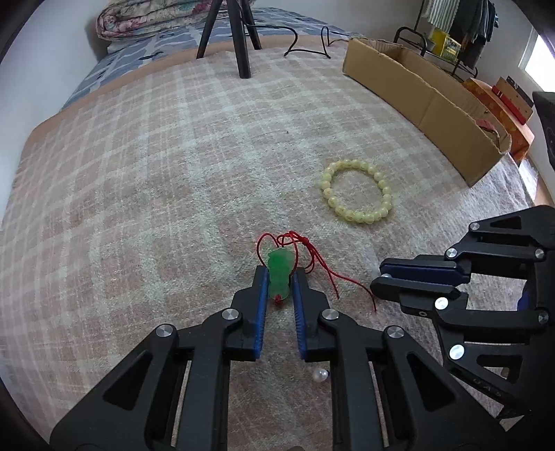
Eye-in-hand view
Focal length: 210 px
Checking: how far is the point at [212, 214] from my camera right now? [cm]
I'd estimate 14.1 cm.

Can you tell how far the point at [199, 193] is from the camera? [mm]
Roughly 148 mm from the viewpoint.

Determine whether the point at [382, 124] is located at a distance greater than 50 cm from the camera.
No.

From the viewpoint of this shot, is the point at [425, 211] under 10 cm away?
No.

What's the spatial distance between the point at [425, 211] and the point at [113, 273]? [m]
About 0.249 m.

